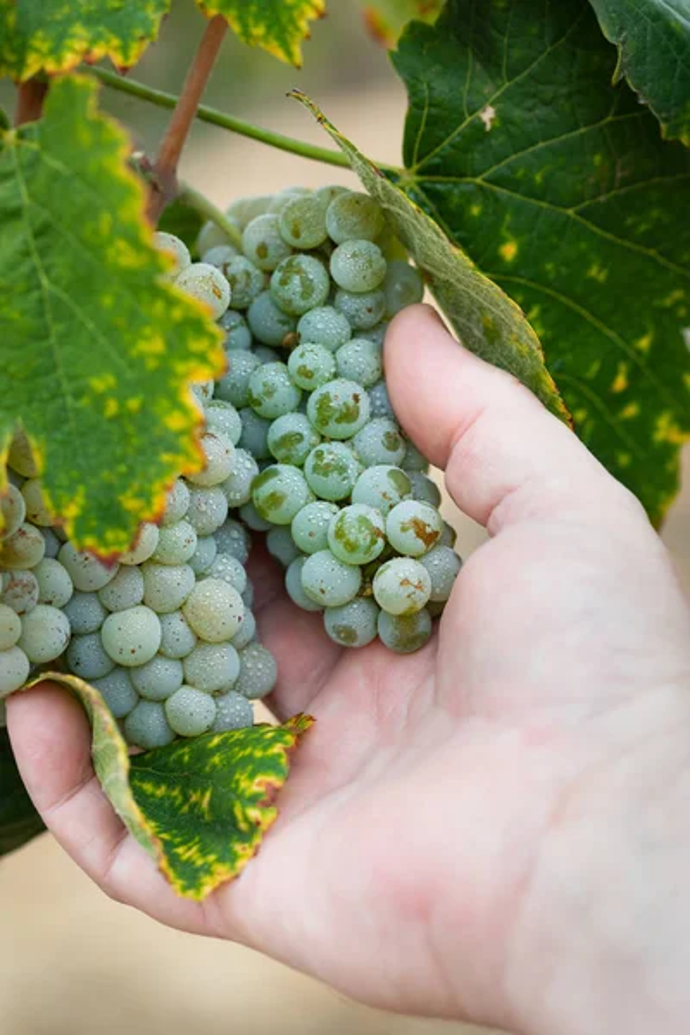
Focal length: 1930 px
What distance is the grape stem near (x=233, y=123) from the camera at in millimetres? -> roughly 421 mm
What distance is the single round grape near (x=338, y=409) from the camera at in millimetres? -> roughly 413 mm
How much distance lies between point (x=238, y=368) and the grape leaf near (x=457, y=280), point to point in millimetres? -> roughly 54 mm
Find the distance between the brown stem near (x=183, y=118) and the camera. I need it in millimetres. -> roughly 401 mm
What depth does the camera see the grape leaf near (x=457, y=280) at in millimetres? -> roughly 402 mm
